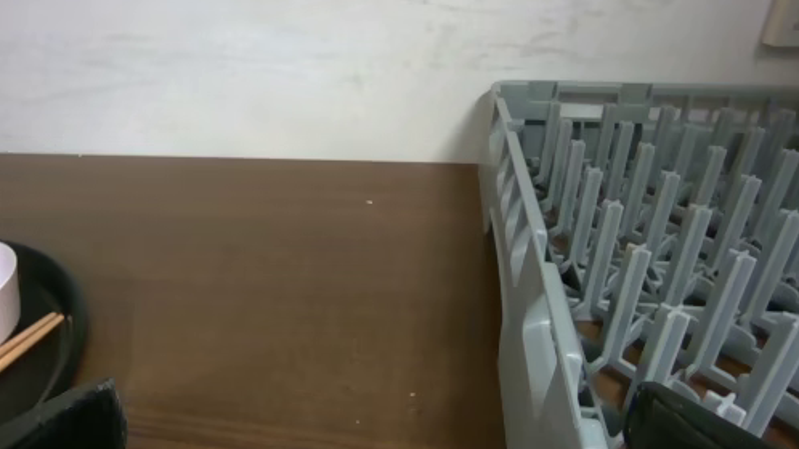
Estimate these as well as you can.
The shallow black tray seen at (39, 376) lies ahead of the gripper tips, along the gripper axis, by 18.6 centimeters.
Laterally, the shallow black tray seen at (39, 376) lies away from the gripper tips by 21.3 centimeters to the left.
